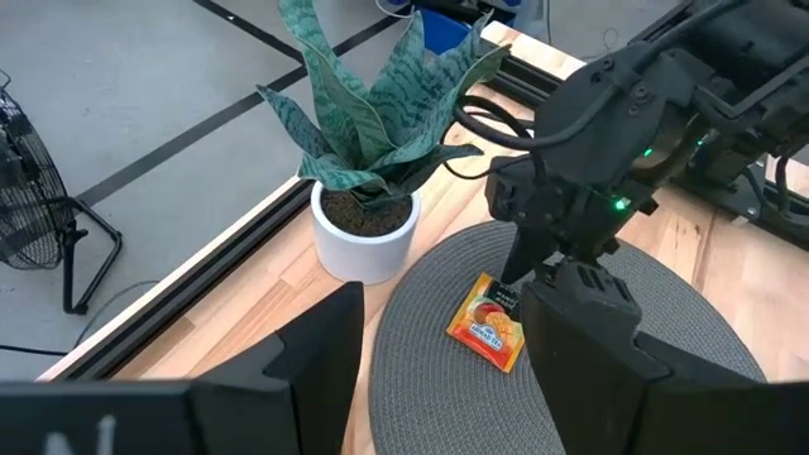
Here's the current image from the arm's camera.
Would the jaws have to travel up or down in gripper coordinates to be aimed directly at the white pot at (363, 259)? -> Down.
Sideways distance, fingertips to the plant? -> 0.034 m left.
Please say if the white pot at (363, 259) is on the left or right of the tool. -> Left.
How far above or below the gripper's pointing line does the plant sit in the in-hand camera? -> 0.007 m up.
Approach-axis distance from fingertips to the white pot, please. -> Roughly 0.227 m.
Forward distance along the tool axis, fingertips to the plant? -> Roughly 0.190 m.
